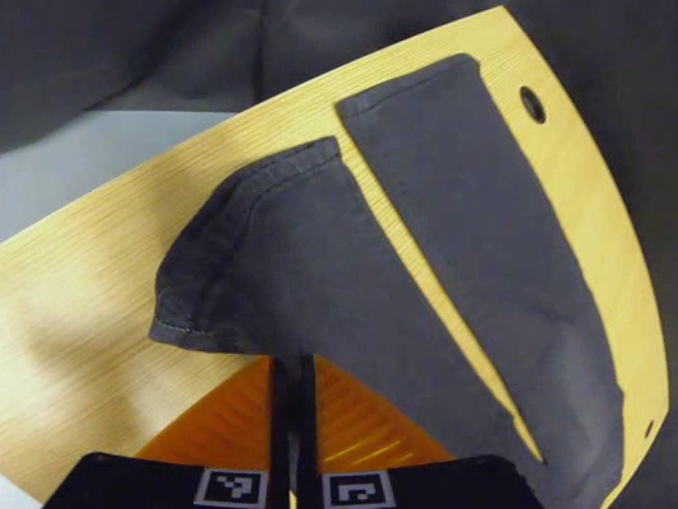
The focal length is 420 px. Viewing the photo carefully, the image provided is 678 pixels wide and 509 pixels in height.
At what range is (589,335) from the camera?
387mm

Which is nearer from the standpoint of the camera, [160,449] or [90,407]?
[160,449]

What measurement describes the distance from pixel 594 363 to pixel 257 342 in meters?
0.39

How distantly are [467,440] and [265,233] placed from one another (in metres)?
0.24

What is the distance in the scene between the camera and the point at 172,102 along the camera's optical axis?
0.86 meters

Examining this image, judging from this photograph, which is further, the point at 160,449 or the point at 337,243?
the point at 337,243

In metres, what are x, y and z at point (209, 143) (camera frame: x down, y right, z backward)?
(-0.071, -0.074, -0.215)

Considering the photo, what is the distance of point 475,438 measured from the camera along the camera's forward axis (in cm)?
28.6

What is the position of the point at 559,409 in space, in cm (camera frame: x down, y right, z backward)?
(18.6, 22.5, -34.5)

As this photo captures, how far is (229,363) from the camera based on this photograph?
21.0 cm

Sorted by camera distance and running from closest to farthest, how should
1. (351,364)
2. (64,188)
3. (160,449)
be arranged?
(160,449), (351,364), (64,188)

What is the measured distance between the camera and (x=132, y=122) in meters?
0.84

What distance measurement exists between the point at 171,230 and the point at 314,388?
0.417 feet

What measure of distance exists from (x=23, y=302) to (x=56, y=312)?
0.74 inches

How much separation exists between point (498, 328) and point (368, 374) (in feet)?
0.42

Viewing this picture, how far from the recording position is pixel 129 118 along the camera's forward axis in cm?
83.1

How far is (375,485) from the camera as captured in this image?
0.238ft

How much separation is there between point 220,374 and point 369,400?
116 millimetres

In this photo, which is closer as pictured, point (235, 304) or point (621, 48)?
point (235, 304)

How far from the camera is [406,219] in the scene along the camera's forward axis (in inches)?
10.96

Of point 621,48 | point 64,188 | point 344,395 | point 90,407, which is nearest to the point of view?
point 344,395

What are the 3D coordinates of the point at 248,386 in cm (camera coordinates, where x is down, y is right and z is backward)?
(4.9, -2.7, -12.3)

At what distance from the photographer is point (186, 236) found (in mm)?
203
